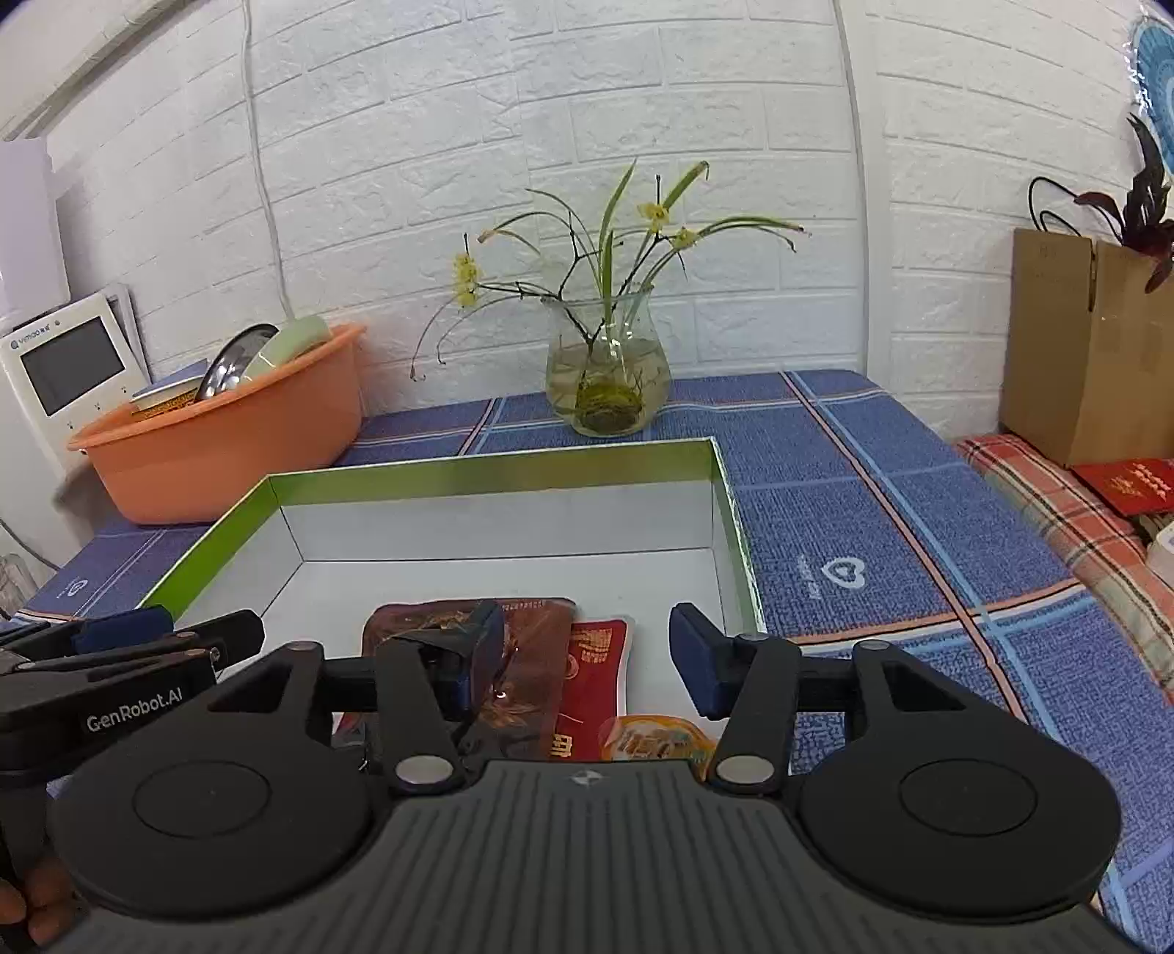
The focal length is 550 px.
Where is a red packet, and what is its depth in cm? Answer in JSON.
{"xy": [599, 665], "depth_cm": 21.7}
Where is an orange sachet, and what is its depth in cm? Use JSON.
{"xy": [657, 738], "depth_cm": 17.8}
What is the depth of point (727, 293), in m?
0.53
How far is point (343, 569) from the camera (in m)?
0.32
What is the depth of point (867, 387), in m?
0.49
